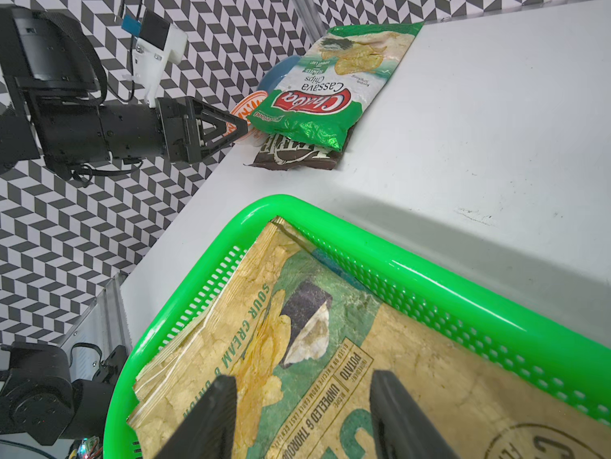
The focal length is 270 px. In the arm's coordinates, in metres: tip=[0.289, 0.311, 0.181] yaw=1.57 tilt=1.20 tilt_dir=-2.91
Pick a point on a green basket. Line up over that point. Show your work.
Green basket: at (570, 366)
Going straight down, the gripper lands at: (397, 424)
Gap right in the picture ≈ 0.096 m
Gap up in the picture ≈ 0.010 m
Picture right, in the arm's axes = (cos(yaw), sin(yaw)) = (cos(1.57), sin(1.57)) = (0.001, 1.000)
Picture up, in the arm's axes = (-sin(yaw), cos(yaw)) = (-1.000, 0.001)
Move = gap right · picture right + gap up · picture up = 0.096 · (0.001, 1.000) + 0.010 · (-1.000, 0.001) = (-0.010, 0.096) m
Goal = tip + move = (0.289, 0.311) + (-0.010, 0.096) = (0.279, 0.407) m
Distance to move = √((-0.010)² + 0.096²) = 0.097 m
Lined up already (within 0.02 m)? 0.097 ≥ 0.02, so no
